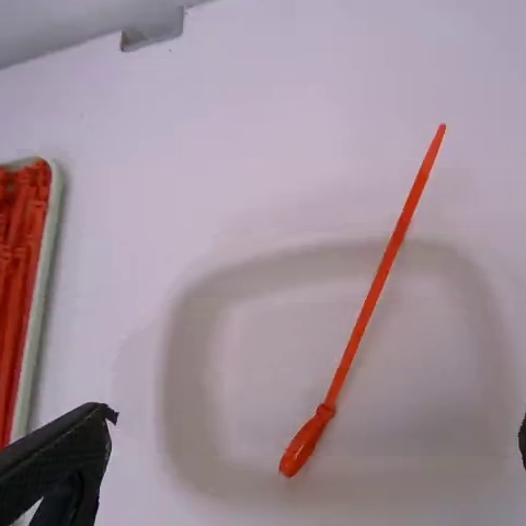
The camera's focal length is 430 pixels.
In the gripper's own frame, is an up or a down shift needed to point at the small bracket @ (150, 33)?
up
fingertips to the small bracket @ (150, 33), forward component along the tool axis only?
about 385 mm
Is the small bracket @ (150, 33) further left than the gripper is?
yes
